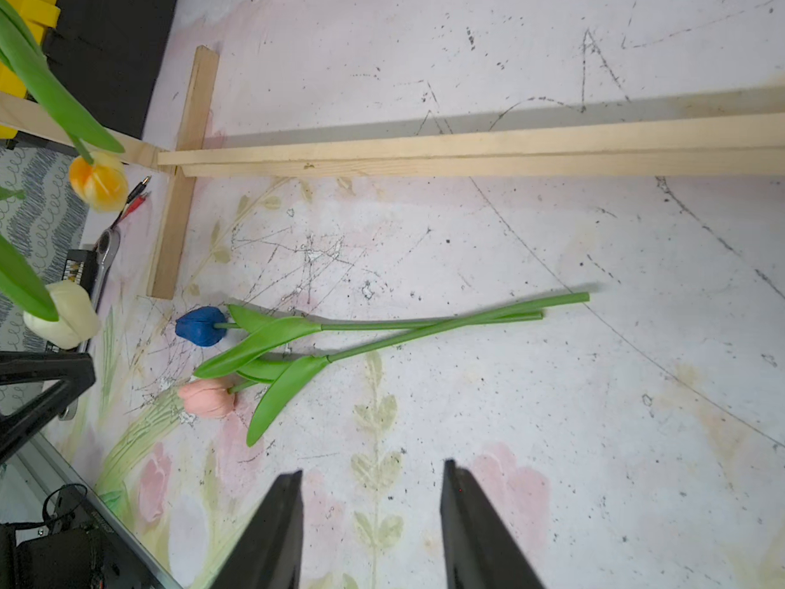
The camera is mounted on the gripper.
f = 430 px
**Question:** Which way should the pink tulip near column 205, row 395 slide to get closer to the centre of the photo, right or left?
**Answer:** Right.

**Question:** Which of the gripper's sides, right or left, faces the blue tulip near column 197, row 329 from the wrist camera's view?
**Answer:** Left.

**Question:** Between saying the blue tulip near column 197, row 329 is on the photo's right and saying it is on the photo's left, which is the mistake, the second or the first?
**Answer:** The first.

